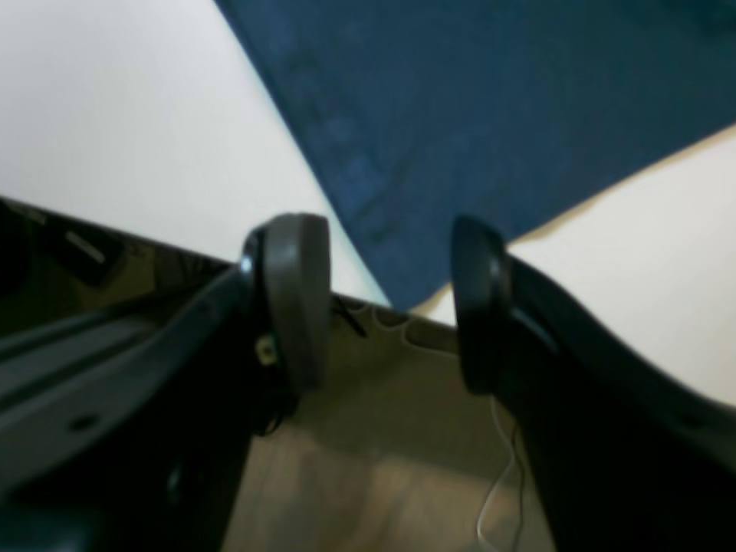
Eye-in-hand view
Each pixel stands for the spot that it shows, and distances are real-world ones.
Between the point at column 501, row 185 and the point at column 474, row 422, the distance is 84 cm.
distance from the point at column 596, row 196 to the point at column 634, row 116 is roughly 3 cm
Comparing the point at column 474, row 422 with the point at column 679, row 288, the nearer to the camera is the point at column 679, row 288.
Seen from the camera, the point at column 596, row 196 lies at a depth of 15 cm.
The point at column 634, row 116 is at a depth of 15 cm.
